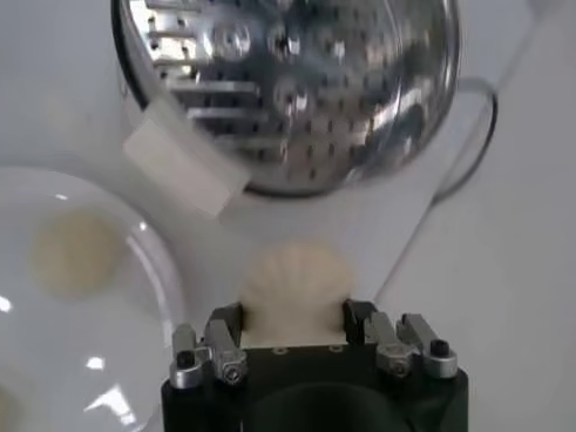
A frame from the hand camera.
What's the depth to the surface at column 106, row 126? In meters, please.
0.429
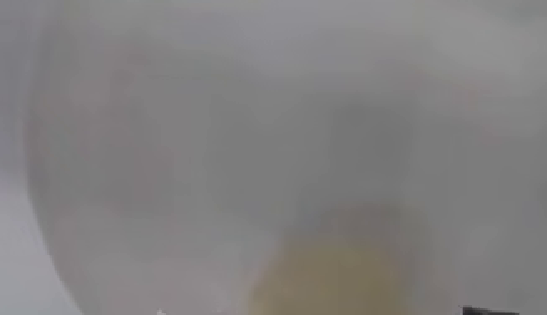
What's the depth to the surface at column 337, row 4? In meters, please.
0.288
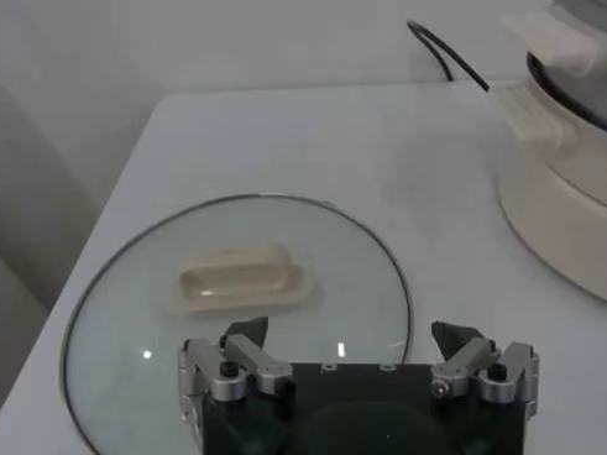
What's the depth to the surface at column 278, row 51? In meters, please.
0.598
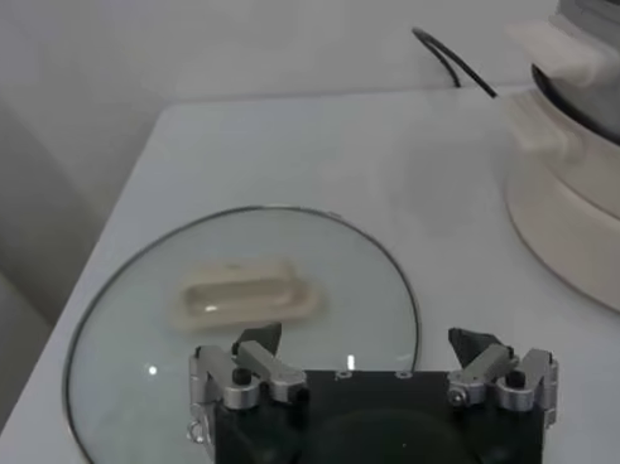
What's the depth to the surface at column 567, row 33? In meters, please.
0.273
